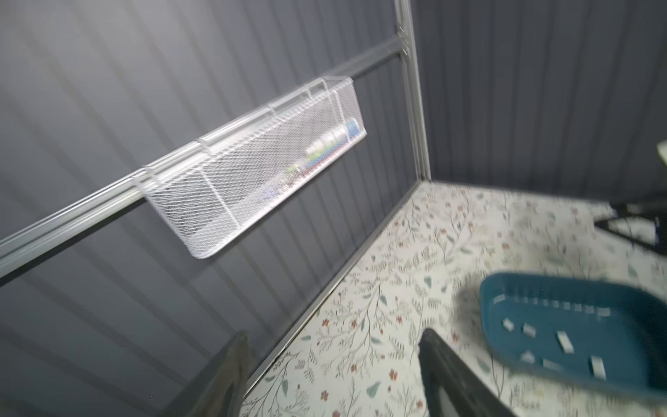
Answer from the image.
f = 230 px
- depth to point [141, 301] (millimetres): 394
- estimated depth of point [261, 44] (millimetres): 443
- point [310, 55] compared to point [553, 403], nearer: point [553, 403]
